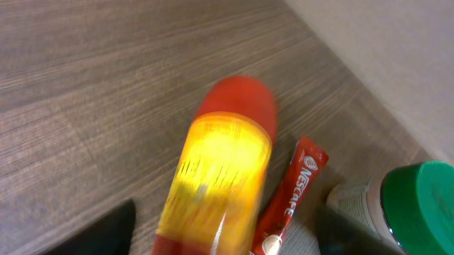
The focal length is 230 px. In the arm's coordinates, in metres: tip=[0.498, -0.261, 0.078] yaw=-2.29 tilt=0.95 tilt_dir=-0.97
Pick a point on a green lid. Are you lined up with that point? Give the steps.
Green lid: at (418, 185)
Going straight down, the gripper lands at: (208, 216)
Offset right in the image ≈ 0.127 m
Offset up in the image ≈ 0.021 m
Image right, in the arm's axes = (cos(yaw), sin(yaw)) = (cos(-2.29), sin(-2.29)) = (-0.659, -0.752)
Image up, in the arm's axes = (-sin(yaw), cos(yaw)) = (0.752, -0.659)
Move = offset right × image right + offset up × image up = 0.127 × (-0.659, -0.752) + 0.021 × (0.752, -0.659) = (-0.068, -0.109) m
Goal = tip + move = (0.498, -0.261) + (-0.068, -0.109) = (0.430, -0.370) m
Length of the move = √((-0.068)² + (-0.109)²) = 0.128 m
Lined up (within 0.02 m)? 0.128 ≥ 0.02, so no
